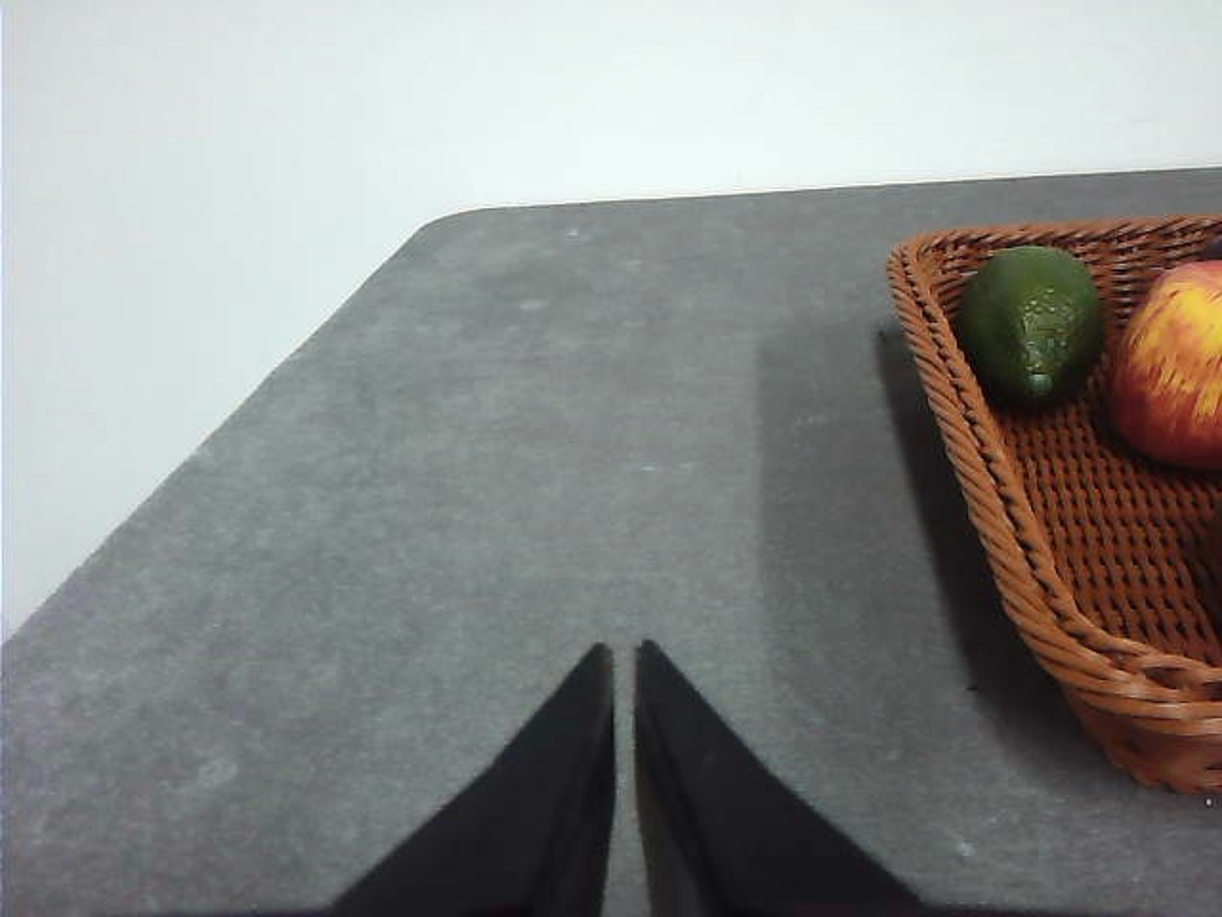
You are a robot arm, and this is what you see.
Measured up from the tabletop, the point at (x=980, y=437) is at 58 millimeters.
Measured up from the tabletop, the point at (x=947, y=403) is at 59 millimeters.
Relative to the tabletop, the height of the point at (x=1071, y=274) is 65 millimeters.
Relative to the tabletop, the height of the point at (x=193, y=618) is 0 millimeters.
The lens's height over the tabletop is 206 millimeters.
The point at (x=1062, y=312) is 57 millimeters above the tabletop.
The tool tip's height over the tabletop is 115 millimeters.
